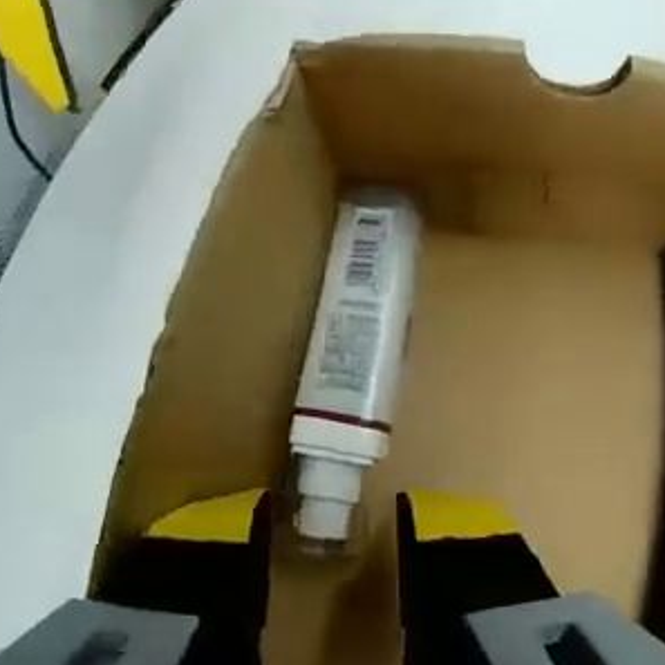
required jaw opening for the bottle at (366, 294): 2.8 cm
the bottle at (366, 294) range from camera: 14.2 cm
